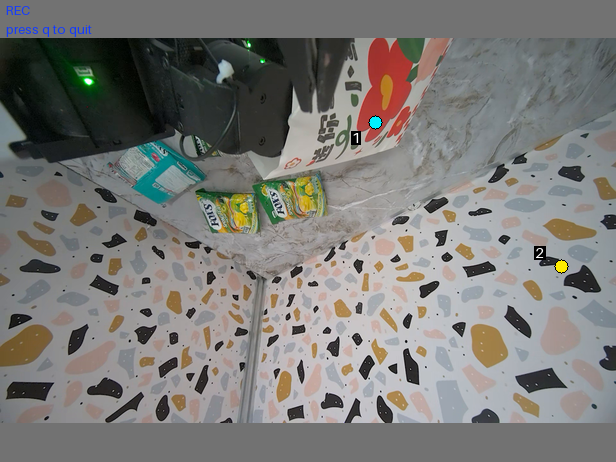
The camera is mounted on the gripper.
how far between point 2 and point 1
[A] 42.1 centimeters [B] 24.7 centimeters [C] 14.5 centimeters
[A]
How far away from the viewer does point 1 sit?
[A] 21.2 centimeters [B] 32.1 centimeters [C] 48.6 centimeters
[B]
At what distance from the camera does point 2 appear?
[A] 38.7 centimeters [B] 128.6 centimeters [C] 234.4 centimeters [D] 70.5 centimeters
[A]
